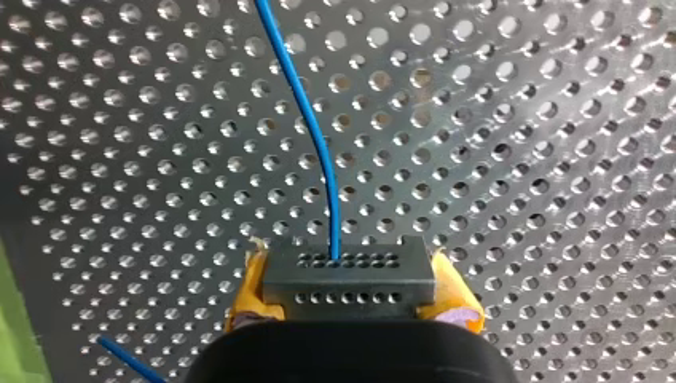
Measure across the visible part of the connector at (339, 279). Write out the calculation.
Real size ~ 4.1 cm
Endpoints: (262, 282), (432, 277)
Size in pixels = sqrt((432 - 262)**2 + (282 - 277)**2) = 170 px
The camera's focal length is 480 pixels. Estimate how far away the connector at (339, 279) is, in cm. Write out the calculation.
Depth = focal length * real size / size in pixels = 480 * 4.1 / 170 = 11.6 cm
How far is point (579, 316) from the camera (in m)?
0.283
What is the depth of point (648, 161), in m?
0.241
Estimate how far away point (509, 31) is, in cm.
22.3
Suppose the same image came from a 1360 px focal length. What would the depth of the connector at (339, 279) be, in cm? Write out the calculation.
Depth = focal length * real size / size in pixels = 1360 * 4.1 / 170 = 32.8 cm
